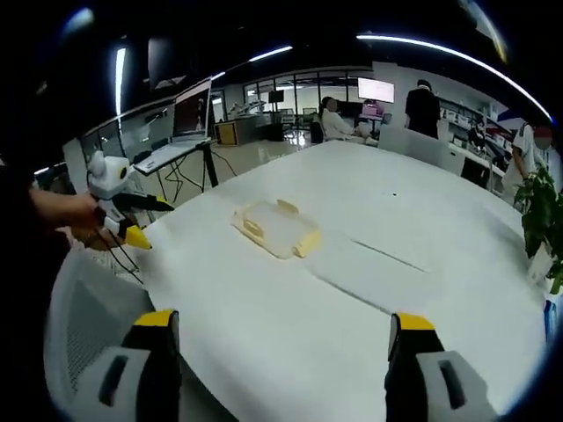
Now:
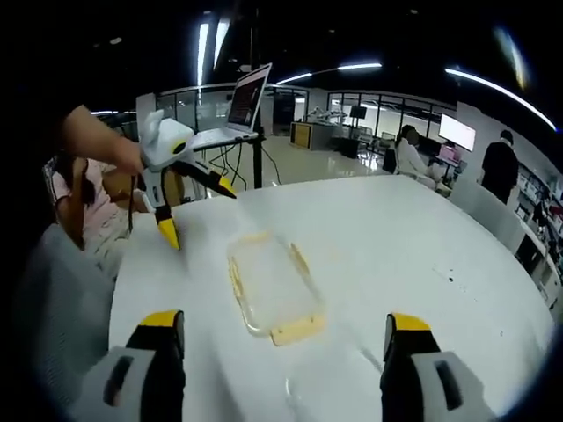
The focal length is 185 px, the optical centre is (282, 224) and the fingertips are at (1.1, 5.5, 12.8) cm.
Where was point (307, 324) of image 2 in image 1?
[313, 238]
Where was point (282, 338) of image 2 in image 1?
[303, 250]
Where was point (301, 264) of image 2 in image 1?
[290, 210]
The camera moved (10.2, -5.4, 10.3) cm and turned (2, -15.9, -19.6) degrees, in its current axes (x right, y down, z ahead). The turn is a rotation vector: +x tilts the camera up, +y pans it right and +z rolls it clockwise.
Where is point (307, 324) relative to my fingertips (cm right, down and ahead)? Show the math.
Same point in image 1: (313, 238)
Lens distortion: too large to triangulate
Depth ≈ 20.3 cm
Right of the camera ≈ 3.0 cm
Down from the camera ≈ 12.4 cm
Offset = (right, down, depth) − fingertips = (3.0, 12.4, 20.3) − (1.1, 5.5, 12.8) = (1.9, 6.9, 7.5) cm
If I closed now, would that point be between the fingertips? no
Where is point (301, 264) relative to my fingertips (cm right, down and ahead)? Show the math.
Same point in image 1: (290, 210)
Lens distortion: small
Without the rotation = (290, 210) rotated by (-2, 15.9, 19.6) degrees = (346, 229)
Shift in x = 346 − 301 = 45 px
Pixels from centre = 346 − 282 = 64 px
Depth = (focal length × move right − pixels from centre × move ahead) ÷ shift = (185 × 10.2 − 64 × 10.3) ÷ 45 = (1887 − 659.2) ÷ 45 = 1227.8 ÷ 45 = 27.3 cm
Right of the camera = (x − centre x) × depth ÷ focal length = (301 − 282) × 27.3 ÷ 185 = 2.8 cm
Down from the camera = (y − centre y) × depth ÷ focal length = (264 − 224) × 27.3 ÷ 185 = 5.9 cm
Offset = (right, down, depth) − fingertips = (2.8, 5.9, 27.3) − (1.1, 5.5, 12.8) = (1.7, 0.4, 14.5) cm
If I closed now, would that point be between the fingertips? no
